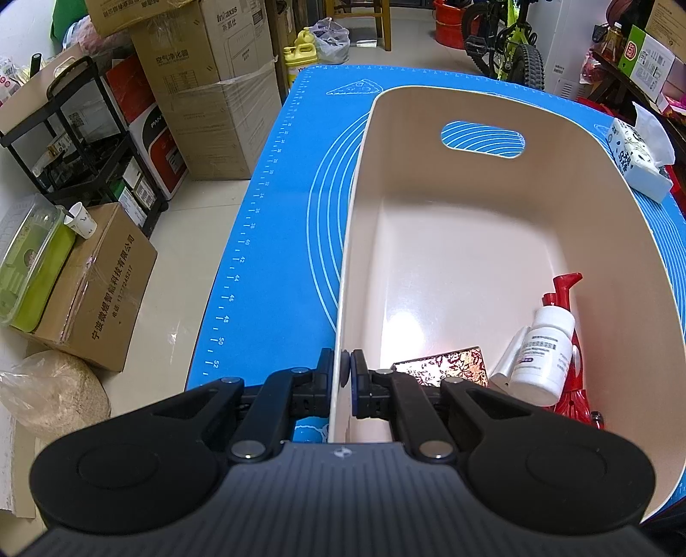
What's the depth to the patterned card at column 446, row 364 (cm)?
18.5cm from the camera.

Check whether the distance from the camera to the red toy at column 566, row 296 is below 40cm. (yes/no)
Yes

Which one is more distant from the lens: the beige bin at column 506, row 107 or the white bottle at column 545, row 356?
The farther one is the beige bin.

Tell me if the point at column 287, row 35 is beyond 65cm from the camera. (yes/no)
Yes

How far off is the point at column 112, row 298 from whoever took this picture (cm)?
It's 64.4cm away.

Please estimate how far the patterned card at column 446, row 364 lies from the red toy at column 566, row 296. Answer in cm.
That's roughly 11.7cm.

